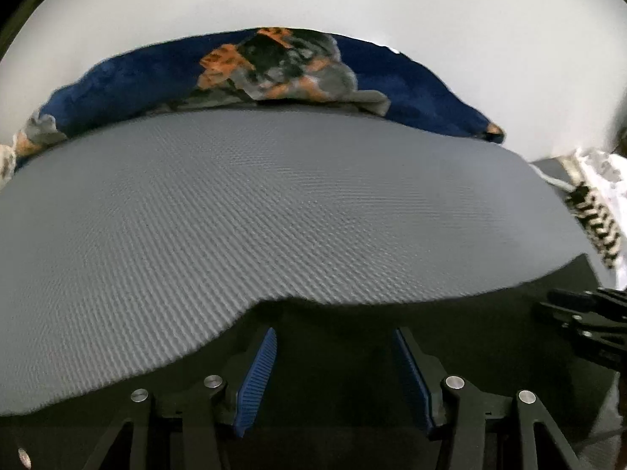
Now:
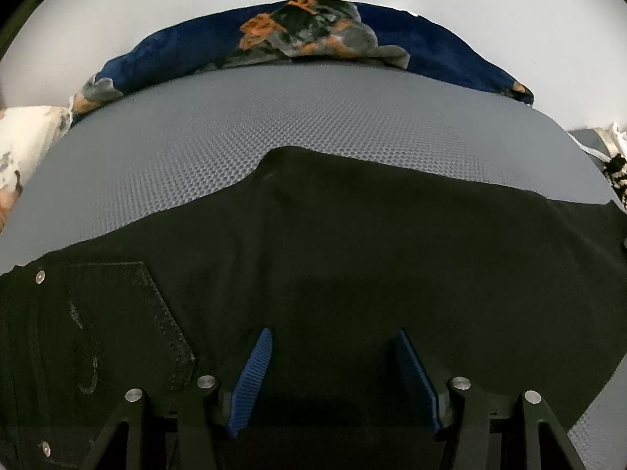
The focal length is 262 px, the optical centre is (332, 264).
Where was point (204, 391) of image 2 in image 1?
on the gripper
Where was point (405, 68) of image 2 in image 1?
[383, 115]
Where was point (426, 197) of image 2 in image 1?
[436, 328]
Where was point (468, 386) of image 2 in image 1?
on the gripper
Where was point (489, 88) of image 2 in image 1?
[464, 133]
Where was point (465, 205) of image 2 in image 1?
[470, 326]
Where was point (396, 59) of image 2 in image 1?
[374, 105]
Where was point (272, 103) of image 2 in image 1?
[240, 177]
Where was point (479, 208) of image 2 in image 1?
[483, 324]
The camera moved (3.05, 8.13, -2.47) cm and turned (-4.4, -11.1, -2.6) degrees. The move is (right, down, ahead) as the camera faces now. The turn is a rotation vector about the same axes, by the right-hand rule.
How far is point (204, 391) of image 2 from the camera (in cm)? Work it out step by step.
In image 1: it moves with the camera, so can't triangulate
Depth ≈ 6.7 cm
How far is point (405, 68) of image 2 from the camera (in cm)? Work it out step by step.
In image 1: (383, 115)
Lens distortion: too large to triangulate
Depth ≈ 35.3 cm
